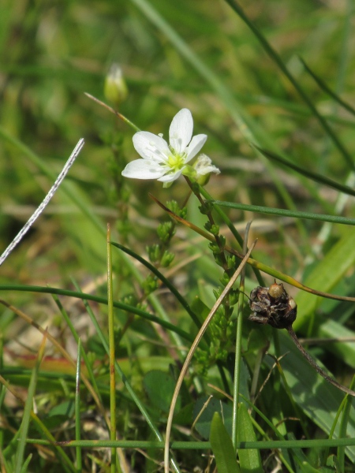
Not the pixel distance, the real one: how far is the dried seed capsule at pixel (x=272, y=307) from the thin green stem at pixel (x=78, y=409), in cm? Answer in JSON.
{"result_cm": 2.4}
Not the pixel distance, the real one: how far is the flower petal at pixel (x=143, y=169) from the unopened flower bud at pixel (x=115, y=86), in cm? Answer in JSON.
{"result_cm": 3.2}
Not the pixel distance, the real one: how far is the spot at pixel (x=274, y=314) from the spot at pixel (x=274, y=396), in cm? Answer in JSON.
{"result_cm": 1.4}
